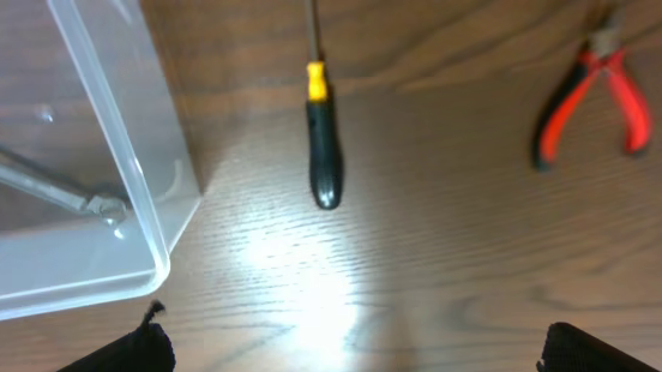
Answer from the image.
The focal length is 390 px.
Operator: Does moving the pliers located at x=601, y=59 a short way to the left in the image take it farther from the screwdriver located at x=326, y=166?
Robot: No.
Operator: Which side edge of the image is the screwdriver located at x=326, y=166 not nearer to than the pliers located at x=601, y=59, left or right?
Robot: Right.
